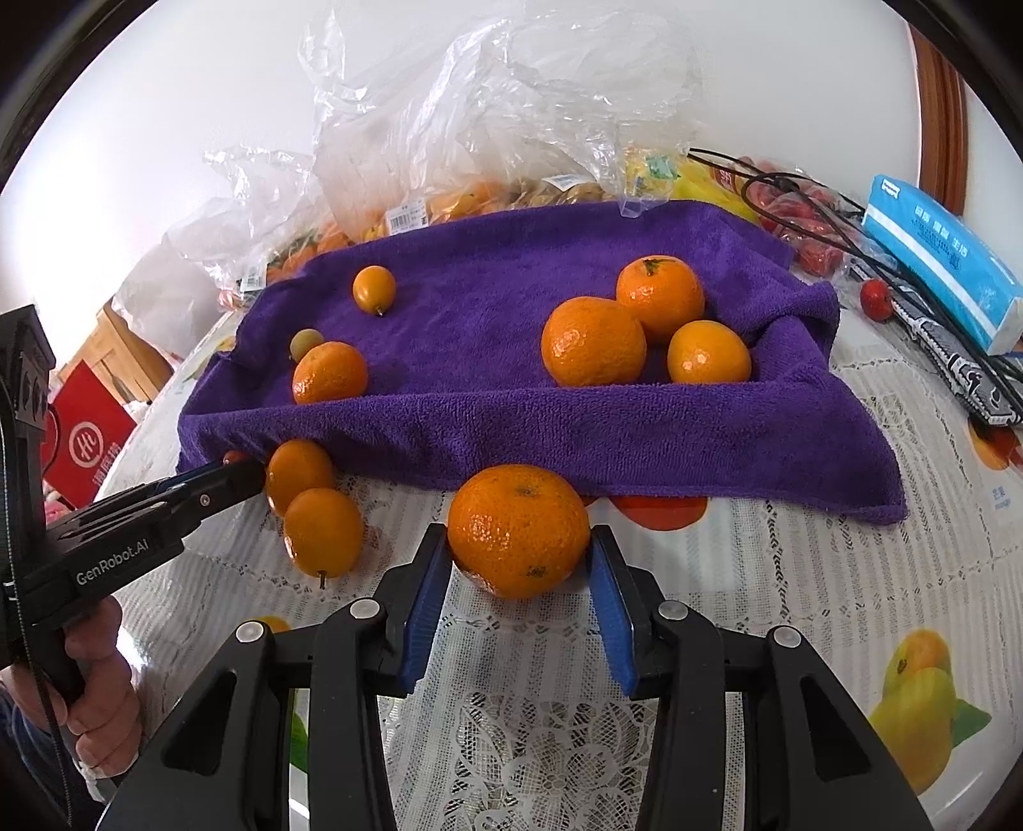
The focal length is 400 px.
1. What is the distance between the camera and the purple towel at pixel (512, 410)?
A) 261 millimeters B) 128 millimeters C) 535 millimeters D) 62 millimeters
B
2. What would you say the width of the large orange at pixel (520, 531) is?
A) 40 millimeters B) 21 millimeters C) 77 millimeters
A
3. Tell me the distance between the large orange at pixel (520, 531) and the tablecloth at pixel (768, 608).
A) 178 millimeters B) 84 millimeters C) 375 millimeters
B
